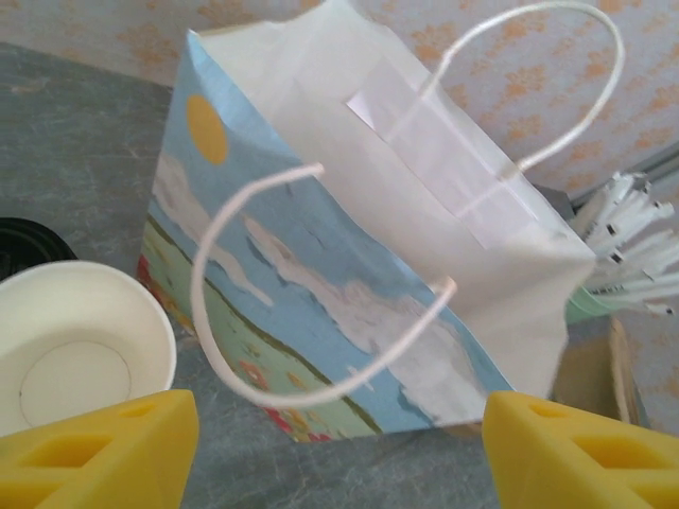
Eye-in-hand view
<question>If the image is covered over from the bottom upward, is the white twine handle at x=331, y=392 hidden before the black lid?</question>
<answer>yes</answer>
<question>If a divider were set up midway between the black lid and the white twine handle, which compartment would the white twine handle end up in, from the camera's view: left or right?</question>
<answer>right</answer>
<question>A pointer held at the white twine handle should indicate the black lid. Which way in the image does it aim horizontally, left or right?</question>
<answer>left</answer>
